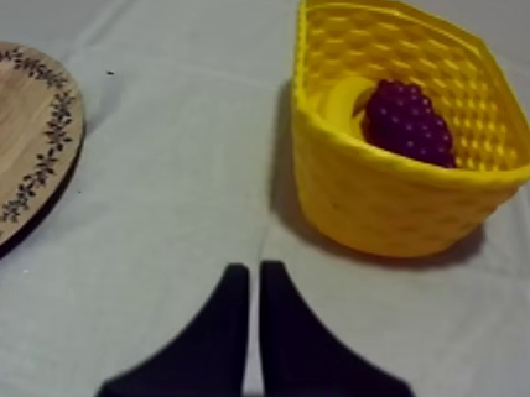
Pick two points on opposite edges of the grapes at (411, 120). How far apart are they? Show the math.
Real size ≈ 8.0 cm
Edges: (364, 106), (451, 133)
Size in pixels = √((451 - 364)² + (133 - 106)²) = 91 px
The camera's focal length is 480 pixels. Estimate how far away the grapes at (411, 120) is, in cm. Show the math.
Depth = focal length × real size / size in pixels = 480 × 8.0 / 91 = 42.2 cm
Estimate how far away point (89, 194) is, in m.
0.334
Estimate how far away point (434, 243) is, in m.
0.311
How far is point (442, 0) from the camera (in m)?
0.601
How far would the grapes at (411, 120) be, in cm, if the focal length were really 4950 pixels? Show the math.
Depth = focal length × real size / size in pixels = 4950 × 8.0 / 91 = 435.2 cm
